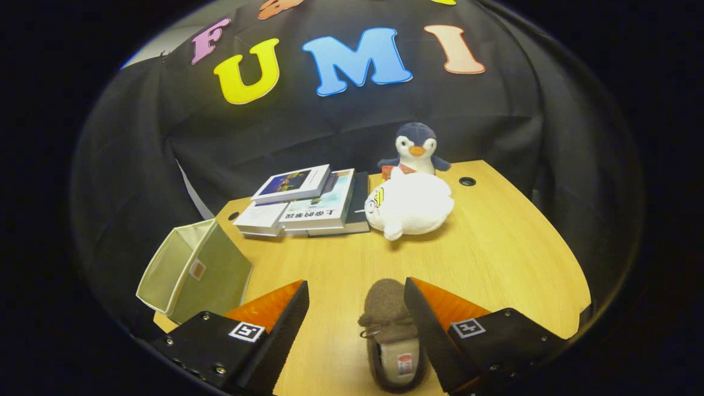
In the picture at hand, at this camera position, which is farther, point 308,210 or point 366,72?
point 366,72

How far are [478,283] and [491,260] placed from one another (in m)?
0.066

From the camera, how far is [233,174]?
82.4 cm

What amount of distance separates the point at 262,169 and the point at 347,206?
53.8cm

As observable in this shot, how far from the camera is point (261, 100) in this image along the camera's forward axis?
24.62 inches

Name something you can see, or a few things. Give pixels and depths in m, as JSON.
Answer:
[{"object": "penguin plush", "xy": [415, 148], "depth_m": 0.425}, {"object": "white plush toy", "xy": [410, 205], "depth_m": 0.366}, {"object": "wooden table", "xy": [506, 265], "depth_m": 0.270}, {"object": "storage box", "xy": [198, 271], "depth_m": 0.246}]

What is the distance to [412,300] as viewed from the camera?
118 millimetres

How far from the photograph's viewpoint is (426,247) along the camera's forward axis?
14.56 inches

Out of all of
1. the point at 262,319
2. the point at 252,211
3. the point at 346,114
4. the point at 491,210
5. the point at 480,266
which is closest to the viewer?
the point at 262,319

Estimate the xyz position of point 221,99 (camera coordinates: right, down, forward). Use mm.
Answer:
(-565, -495, 602)

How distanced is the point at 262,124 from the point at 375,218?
631 millimetres

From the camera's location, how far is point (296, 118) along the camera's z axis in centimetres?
67.3

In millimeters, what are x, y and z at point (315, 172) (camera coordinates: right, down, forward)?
(-114, -90, 598)

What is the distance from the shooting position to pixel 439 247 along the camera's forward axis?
0.359m

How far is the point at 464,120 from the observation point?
22.84 inches

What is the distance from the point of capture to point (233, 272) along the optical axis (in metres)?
0.344

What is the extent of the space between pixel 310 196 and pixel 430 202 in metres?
0.308

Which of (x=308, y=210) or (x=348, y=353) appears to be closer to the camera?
(x=348, y=353)
